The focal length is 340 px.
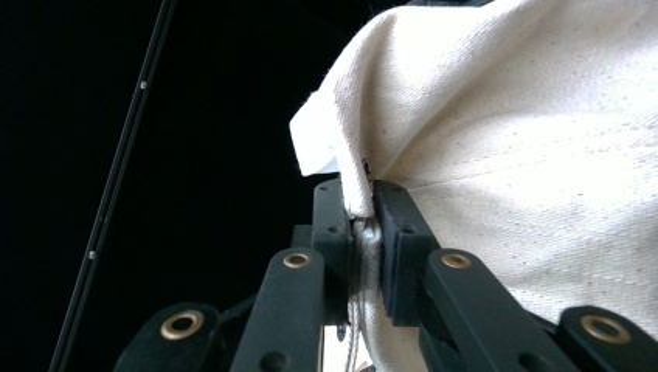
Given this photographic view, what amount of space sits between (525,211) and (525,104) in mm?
57

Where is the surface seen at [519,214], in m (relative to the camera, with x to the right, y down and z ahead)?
(0.103, 0.016, 0.182)

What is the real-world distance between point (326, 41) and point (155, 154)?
0.775 metres

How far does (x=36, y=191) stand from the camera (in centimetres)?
89.3

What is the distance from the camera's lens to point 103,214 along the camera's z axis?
0.971 m

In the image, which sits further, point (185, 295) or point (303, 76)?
point (303, 76)

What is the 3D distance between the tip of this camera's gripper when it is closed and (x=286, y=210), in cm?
117.3

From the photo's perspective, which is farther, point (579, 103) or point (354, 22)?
point (354, 22)

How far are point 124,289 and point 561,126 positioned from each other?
1162mm

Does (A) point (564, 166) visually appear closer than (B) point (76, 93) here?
Yes

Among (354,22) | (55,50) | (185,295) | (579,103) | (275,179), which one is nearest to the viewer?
(579,103)

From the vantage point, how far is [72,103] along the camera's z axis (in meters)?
0.927

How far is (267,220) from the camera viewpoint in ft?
4.043

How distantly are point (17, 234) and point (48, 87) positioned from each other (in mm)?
399

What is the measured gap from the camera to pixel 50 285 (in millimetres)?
919

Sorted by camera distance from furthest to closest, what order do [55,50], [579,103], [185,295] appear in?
[185,295]
[55,50]
[579,103]

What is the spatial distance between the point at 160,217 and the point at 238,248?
0.273 m

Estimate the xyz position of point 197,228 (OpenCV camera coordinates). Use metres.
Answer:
(-0.430, 0.142, 1.109)

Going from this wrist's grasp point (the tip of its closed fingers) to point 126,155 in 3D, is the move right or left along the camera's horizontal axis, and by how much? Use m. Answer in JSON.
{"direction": "left", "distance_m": 0.608}

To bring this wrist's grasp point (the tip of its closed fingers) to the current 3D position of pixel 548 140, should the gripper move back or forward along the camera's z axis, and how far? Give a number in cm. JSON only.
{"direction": "forward", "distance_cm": 6.7}

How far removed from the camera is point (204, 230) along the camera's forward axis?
1.119 metres

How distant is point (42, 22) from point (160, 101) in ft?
1.079

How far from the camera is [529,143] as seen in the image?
0.592 feet

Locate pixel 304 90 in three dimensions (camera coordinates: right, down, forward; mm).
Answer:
(-90, -366, 1299)

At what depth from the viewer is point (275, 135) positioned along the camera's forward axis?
1.241 m

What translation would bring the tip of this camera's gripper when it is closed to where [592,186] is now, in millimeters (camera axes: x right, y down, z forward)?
(131, -6, 66)

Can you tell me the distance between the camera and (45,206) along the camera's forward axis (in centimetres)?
90.6
